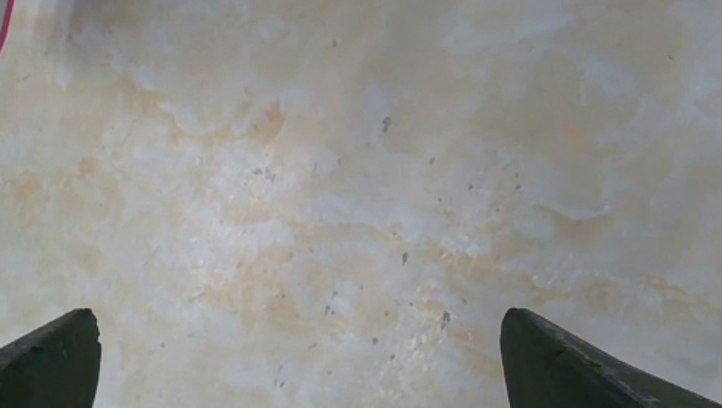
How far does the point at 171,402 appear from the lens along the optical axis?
31.6cm

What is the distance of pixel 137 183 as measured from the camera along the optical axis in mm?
333

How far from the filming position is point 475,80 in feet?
0.885

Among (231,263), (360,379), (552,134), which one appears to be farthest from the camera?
(231,263)

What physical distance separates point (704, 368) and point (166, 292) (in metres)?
0.232

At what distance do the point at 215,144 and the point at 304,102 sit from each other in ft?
0.165

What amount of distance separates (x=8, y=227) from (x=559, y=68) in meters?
0.305

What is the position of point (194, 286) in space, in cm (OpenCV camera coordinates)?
(-8.1, 4.0, 31.5)

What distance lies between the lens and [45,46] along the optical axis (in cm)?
36.4

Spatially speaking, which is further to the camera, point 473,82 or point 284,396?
point 284,396

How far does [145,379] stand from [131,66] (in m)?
0.160

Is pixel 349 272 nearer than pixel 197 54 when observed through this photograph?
Yes

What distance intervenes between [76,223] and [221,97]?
11.0 centimetres

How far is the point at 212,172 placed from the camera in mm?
316

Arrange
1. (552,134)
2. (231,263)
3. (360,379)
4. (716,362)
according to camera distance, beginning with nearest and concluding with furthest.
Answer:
(716,362) → (552,134) → (360,379) → (231,263)

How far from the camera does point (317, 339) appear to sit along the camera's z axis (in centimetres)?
28.8

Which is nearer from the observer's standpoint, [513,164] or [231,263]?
[513,164]

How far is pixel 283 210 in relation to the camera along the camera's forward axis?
29.9cm

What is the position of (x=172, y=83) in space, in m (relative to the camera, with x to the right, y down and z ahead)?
(-0.094, -0.060, 0.328)

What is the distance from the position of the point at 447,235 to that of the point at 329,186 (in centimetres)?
5.7

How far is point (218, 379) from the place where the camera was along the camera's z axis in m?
0.306

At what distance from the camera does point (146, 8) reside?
33.8cm

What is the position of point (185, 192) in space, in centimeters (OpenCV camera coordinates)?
(-8.6, -0.5, 32.1)
